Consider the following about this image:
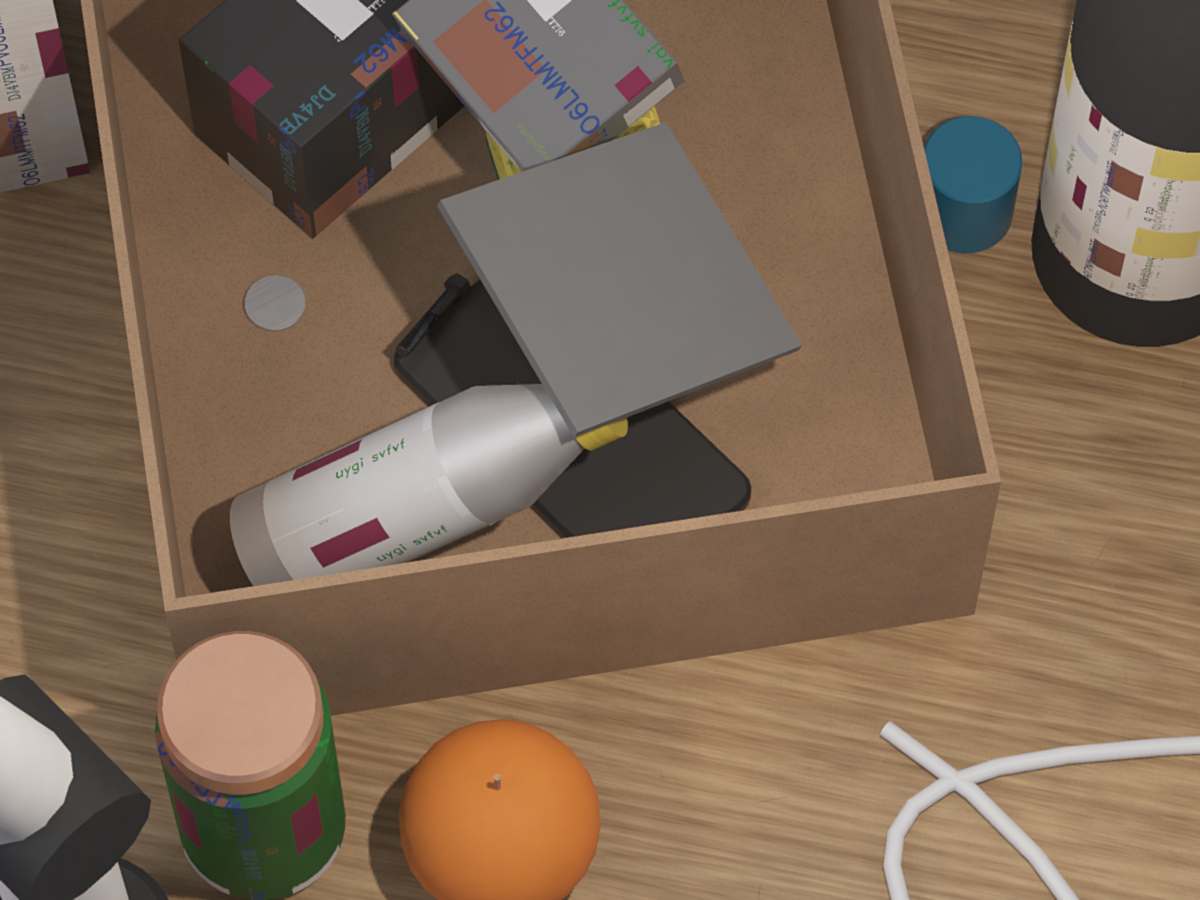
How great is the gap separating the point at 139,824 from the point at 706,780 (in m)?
0.270

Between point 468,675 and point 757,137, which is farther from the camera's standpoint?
point 757,137

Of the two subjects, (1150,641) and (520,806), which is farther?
(1150,641)

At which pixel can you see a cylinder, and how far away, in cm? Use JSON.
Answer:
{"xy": [974, 181], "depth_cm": 166.8}

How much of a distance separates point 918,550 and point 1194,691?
132 millimetres

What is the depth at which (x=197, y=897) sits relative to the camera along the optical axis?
5.207ft

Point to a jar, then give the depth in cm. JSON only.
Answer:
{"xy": [250, 765], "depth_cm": 148.0}

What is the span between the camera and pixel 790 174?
5.627 feet

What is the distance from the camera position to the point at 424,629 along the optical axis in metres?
1.559

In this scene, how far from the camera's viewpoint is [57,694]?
1.622m

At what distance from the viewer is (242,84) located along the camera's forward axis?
1.646 m

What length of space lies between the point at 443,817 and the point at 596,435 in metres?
0.150

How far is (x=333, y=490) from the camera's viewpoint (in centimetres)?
158.4

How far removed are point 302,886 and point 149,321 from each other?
0.246 metres

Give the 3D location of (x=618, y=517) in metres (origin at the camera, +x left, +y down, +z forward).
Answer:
(-0.007, 0.026, 1.641)

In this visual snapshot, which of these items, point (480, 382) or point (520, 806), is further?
point (480, 382)

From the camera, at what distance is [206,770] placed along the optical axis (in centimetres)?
147.9

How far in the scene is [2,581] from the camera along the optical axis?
1.642 meters

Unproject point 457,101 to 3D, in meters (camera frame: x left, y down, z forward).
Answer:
(0.057, -0.140, 1.719)
